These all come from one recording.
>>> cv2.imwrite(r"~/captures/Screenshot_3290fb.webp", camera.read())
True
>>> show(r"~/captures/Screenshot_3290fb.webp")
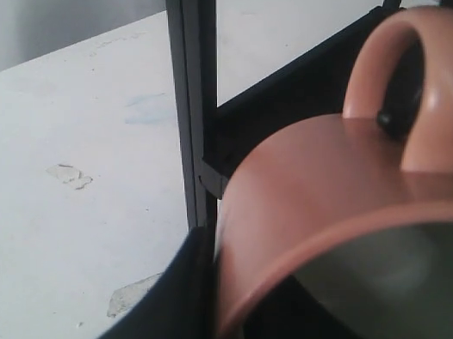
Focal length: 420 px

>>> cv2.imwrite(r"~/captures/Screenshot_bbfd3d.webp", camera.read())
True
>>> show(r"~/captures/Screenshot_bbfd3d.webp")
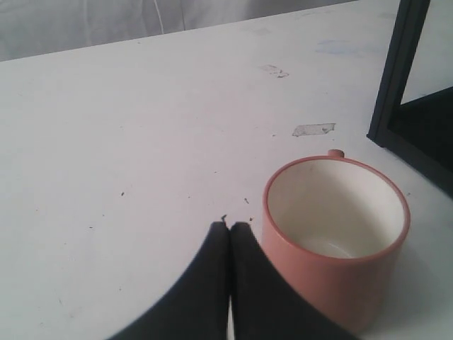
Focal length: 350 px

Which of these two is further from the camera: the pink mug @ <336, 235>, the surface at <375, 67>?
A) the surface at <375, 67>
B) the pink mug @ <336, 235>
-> A)
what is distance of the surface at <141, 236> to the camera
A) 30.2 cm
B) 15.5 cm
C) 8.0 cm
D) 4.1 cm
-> A)
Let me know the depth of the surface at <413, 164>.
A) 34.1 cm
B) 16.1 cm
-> A)
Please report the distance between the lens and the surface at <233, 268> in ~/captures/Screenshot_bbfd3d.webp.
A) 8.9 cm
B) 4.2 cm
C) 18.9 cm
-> A)
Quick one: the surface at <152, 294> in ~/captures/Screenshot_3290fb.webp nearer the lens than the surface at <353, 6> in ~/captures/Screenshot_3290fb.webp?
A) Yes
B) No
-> A)
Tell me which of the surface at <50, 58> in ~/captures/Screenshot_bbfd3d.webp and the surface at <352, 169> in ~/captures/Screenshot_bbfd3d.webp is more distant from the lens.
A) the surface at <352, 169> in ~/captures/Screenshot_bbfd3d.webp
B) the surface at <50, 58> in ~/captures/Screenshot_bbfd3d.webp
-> B)
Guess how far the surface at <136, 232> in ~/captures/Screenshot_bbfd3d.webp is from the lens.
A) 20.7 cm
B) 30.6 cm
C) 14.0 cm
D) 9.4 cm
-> B)
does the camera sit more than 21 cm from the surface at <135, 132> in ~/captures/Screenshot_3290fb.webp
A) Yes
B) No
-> A)
